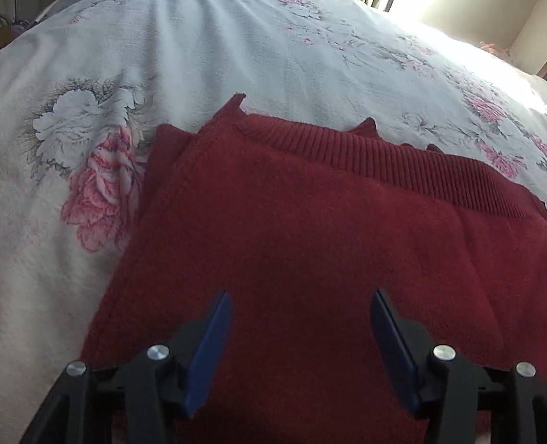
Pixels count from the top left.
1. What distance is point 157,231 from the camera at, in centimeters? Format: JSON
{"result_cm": 16.1}
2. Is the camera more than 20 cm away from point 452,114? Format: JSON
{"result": true}
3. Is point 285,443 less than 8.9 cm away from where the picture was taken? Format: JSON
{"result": false}
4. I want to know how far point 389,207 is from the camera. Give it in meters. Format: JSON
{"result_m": 0.232}
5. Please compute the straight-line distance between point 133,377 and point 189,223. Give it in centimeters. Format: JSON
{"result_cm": 11.8}
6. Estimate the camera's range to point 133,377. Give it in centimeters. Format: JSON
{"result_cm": 6.4}
